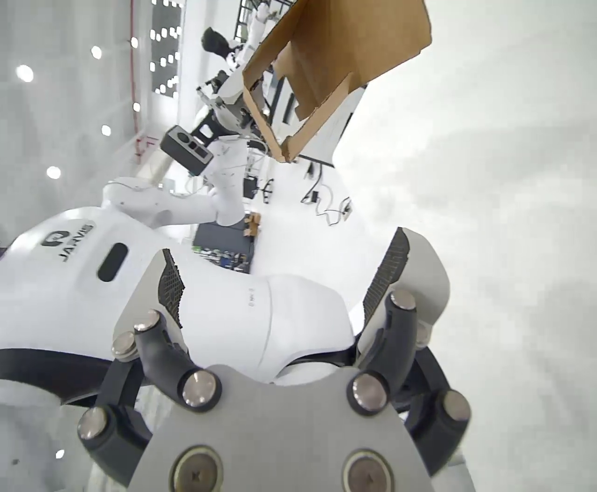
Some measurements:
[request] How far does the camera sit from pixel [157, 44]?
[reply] 551.1 centimeters or so.
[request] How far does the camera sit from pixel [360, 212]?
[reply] 55.6 centimeters or so.
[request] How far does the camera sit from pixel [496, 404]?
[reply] 22.4 centimeters or so.
